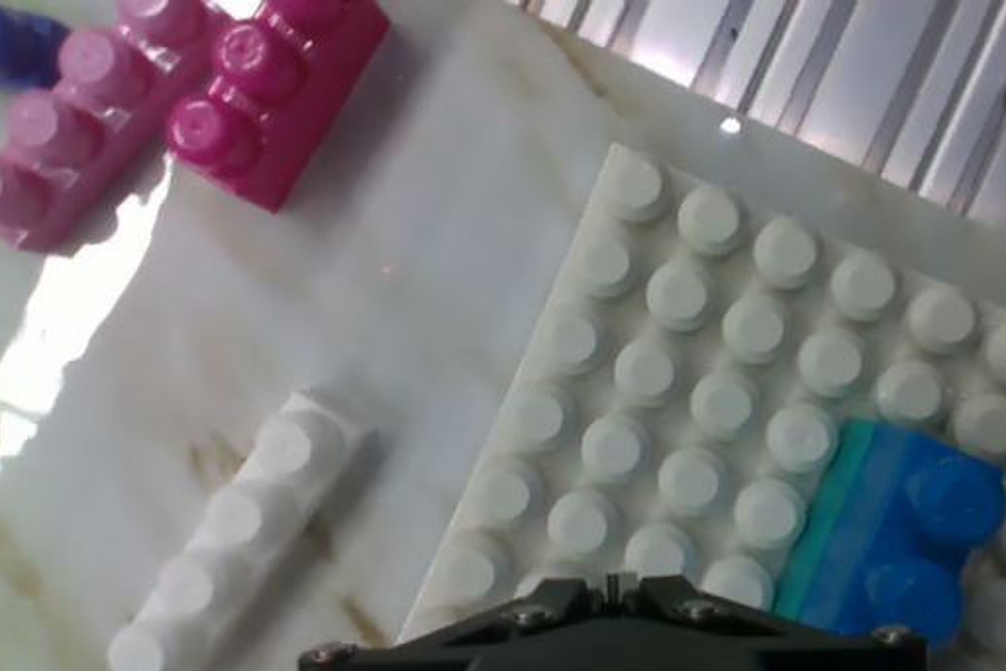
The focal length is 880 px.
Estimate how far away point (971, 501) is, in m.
0.25
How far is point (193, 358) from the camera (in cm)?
36.7
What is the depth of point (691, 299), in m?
0.33
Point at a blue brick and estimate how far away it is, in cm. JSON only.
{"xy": [879, 560], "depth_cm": 26.9}
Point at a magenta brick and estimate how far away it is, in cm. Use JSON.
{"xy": [246, 128], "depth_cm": 32.0}
